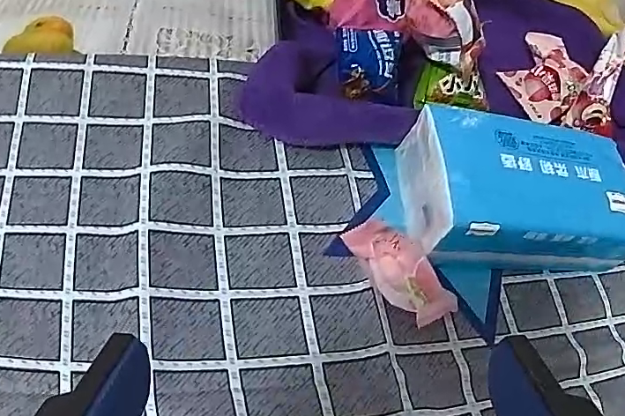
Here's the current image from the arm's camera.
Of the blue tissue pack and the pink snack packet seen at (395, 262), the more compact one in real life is the pink snack packet.
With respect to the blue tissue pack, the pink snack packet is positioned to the left in the frame.
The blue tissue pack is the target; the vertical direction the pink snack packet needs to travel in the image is up.
